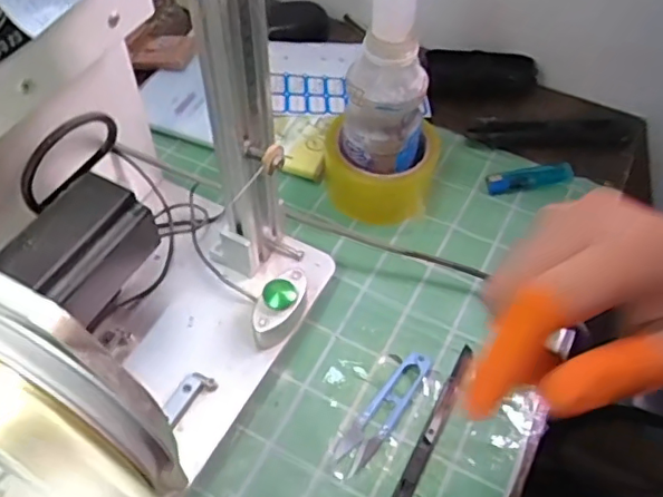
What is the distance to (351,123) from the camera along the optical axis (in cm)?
52.1

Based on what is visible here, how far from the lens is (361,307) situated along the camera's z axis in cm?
50.7

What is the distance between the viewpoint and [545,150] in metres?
0.602

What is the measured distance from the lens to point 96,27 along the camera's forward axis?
1.217ft

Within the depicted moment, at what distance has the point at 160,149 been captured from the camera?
60.4cm

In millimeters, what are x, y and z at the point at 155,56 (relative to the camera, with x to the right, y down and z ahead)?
(-178, -195, 650)

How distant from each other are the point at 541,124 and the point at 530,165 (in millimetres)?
46

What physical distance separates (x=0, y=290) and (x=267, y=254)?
0.258m

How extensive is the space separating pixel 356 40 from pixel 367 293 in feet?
1.069

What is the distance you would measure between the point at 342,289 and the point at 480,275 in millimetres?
110

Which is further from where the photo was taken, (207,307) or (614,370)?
(207,307)

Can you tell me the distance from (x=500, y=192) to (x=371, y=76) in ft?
0.569

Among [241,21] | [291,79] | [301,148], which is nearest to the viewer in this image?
[241,21]

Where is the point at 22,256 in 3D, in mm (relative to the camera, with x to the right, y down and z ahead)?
(-180, 5, 373)

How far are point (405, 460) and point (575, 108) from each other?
1.346ft

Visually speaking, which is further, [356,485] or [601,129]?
[601,129]

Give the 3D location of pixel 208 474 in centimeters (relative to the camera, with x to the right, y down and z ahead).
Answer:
(-8.2, 15.0, 42.5)

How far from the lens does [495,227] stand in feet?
1.805

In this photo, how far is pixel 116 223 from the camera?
404 mm

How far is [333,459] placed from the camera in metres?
0.435

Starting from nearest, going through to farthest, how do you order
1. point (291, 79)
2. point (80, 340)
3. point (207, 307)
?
1. point (80, 340)
2. point (207, 307)
3. point (291, 79)

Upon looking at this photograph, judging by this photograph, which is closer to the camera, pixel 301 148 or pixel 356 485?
pixel 356 485

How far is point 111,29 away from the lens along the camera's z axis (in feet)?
1.237
